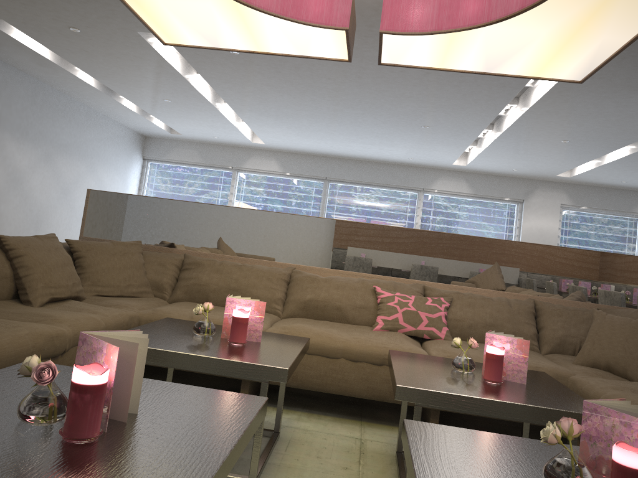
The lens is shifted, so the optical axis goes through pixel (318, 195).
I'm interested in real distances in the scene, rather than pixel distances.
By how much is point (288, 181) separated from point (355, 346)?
782cm

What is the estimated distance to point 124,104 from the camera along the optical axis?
8.00 metres

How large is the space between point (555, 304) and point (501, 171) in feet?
20.9

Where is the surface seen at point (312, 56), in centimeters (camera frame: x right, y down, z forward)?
(-4, -81, 320)

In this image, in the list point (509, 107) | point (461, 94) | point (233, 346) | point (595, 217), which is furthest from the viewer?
point (595, 217)

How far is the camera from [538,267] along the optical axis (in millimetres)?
3416

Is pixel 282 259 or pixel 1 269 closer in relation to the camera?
pixel 1 269

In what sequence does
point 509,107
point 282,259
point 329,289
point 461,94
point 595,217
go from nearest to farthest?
1. point 329,289
2. point 282,259
3. point 461,94
4. point 509,107
5. point 595,217

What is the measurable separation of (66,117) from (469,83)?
5689 mm

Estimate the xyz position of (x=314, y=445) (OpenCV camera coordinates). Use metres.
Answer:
(-0.02, 1.03, 2.28)

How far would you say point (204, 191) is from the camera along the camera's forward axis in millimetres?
10485

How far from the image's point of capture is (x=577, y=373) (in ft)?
8.48

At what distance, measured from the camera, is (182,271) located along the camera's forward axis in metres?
3.37

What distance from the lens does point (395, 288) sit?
126 inches

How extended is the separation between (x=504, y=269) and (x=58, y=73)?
5.71m

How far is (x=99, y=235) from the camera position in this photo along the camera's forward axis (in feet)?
12.1

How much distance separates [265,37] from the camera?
3.00 meters

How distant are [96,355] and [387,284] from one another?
2.29 meters

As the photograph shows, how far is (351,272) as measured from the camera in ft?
11.5

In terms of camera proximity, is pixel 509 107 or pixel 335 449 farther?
pixel 509 107

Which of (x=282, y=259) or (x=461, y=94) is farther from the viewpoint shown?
(x=461, y=94)

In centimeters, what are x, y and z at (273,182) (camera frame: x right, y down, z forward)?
(-86, -26, 1038)

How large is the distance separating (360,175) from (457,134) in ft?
10.2
